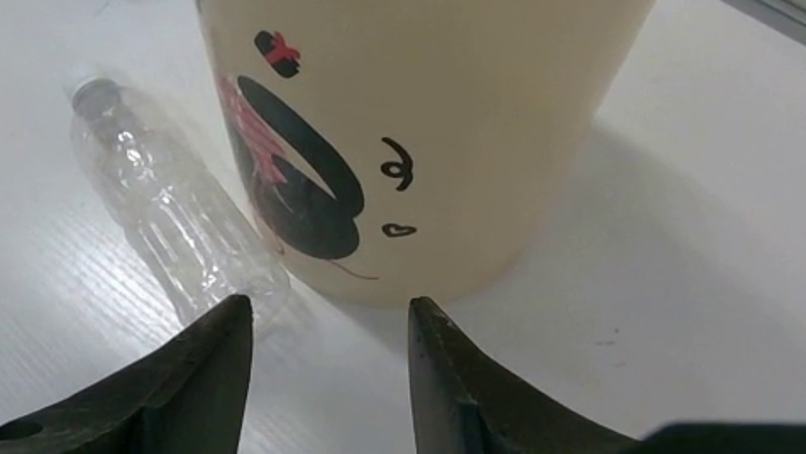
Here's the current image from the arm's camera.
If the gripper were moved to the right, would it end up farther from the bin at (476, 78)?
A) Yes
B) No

B

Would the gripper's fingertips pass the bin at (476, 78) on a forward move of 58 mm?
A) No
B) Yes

A

